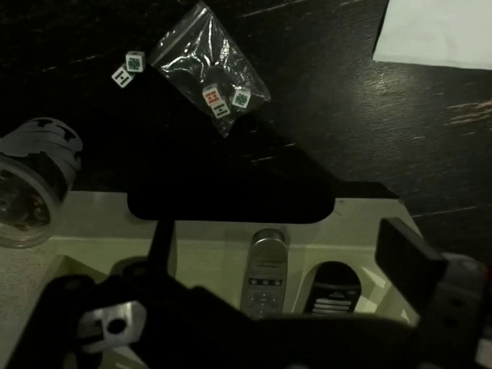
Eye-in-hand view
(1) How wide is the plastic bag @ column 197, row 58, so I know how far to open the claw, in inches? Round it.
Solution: The breadth of the plastic bag @ column 197, row 58 is about 3 inches.
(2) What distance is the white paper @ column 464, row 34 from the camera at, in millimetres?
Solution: The white paper @ column 464, row 34 lies at roughly 342 millimetres from the camera.
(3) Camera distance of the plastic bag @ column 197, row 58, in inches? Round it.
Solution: The plastic bag @ column 197, row 58 has a depth from the camera of 15 inches.
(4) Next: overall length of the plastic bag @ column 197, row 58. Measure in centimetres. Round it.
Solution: The span of the plastic bag @ column 197, row 58 along its longest direction is 11 centimetres.
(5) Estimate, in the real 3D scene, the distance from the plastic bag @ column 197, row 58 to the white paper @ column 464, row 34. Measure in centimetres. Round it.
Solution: The distance from the plastic bag @ column 197, row 58 to the white paper @ column 464, row 34 is 25 centimetres.
